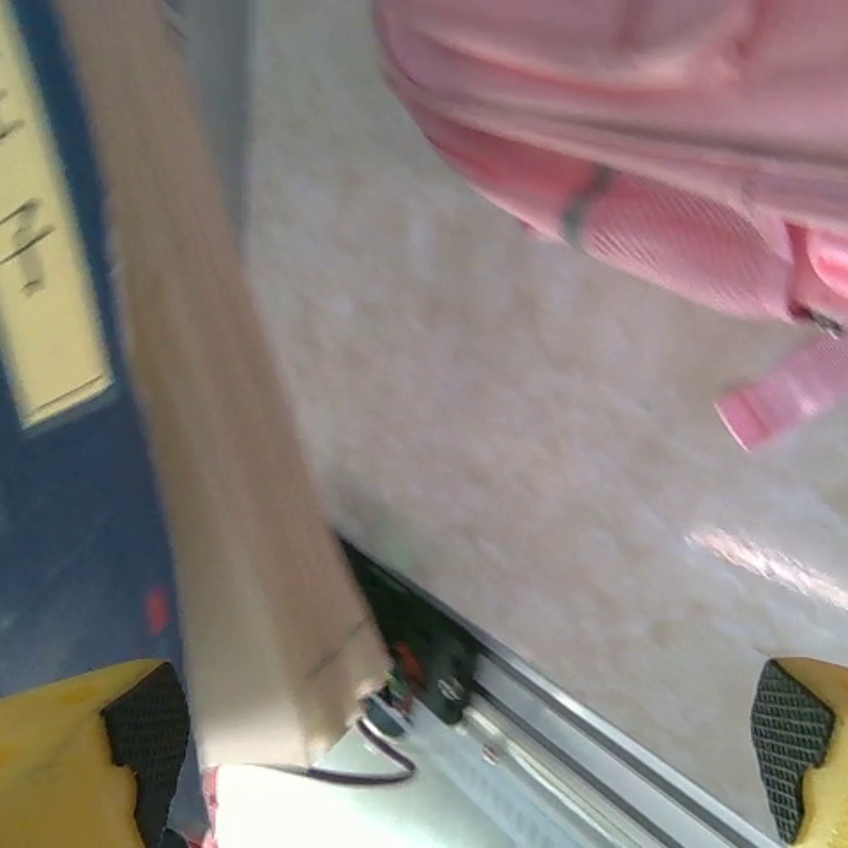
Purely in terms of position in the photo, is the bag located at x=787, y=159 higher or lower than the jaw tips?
Higher.
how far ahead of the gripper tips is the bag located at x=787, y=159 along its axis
About 130 mm.
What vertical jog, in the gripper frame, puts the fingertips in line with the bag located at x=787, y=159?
58 mm up.
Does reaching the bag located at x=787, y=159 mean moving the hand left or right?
Right.
